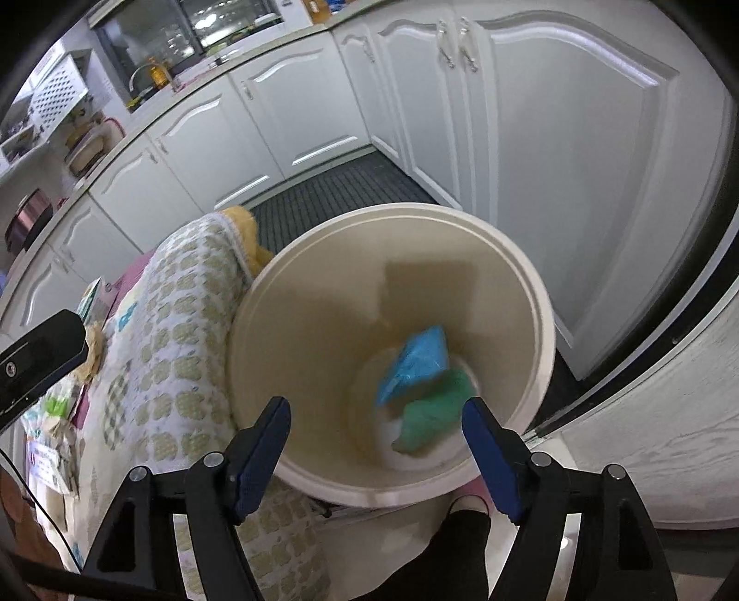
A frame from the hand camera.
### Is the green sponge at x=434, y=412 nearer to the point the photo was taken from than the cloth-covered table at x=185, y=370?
no

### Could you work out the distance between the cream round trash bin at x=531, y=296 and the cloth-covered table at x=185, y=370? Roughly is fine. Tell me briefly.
Close to 25 cm.

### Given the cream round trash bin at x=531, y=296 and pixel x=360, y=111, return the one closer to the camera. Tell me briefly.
The cream round trash bin at x=531, y=296 is closer.

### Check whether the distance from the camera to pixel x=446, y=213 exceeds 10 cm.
yes

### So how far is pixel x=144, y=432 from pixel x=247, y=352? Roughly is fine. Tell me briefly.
Straight line: 12 cm.

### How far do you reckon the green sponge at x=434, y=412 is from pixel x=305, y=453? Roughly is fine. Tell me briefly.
Somewhere around 21 cm.

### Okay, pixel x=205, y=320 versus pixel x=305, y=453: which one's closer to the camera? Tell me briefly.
That would be pixel x=205, y=320.

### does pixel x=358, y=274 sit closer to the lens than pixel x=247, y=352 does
no

